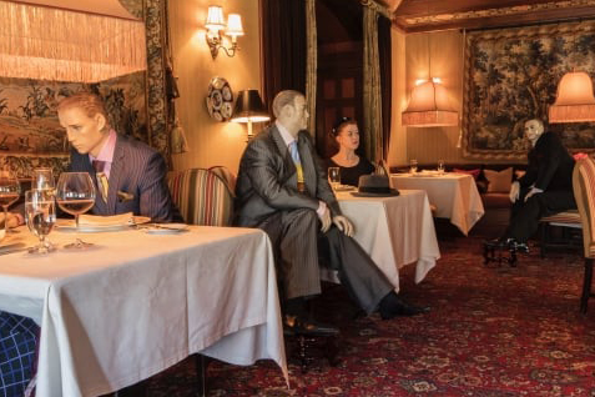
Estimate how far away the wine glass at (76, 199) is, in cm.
182.6
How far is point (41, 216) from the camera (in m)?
1.719
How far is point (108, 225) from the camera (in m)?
2.182
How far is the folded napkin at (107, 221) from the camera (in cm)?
221.3
